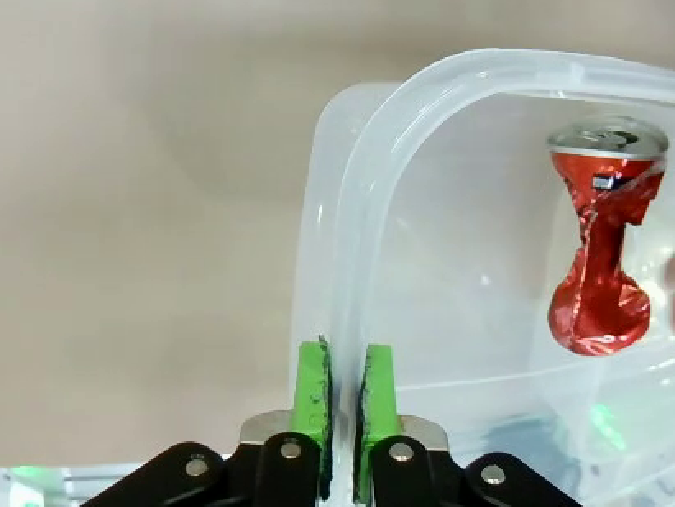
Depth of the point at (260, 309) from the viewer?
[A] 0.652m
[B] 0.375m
[B] 0.375m

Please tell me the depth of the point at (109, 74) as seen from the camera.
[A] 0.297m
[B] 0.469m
[A] 0.297m

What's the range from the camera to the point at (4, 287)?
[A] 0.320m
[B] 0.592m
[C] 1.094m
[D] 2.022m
[A] 0.320m

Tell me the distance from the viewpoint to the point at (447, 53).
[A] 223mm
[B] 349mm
[B] 349mm

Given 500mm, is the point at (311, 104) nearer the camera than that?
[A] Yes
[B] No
[A] Yes

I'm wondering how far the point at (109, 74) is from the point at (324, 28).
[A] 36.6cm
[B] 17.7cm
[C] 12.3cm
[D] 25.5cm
[C] 12.3cm

